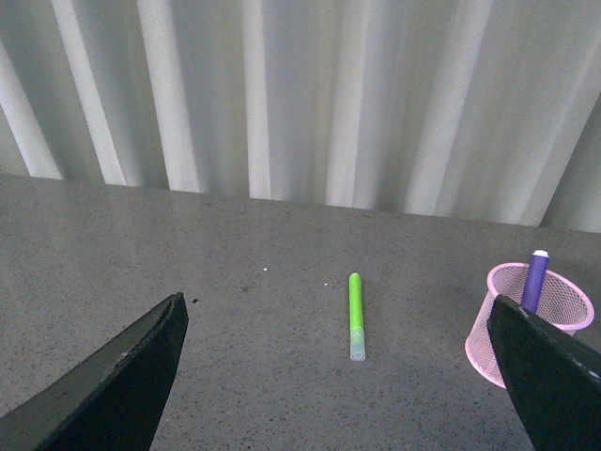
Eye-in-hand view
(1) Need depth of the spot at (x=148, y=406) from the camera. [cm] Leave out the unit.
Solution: 8.1
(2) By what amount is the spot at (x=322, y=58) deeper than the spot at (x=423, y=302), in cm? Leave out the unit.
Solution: 11.5
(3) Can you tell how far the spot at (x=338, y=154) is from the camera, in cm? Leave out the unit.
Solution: 63.3
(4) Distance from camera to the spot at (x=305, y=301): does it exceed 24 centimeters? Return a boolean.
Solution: True
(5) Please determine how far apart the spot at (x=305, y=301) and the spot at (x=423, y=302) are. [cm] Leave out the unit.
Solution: 15.0
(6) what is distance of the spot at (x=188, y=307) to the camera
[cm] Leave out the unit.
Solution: 45.0
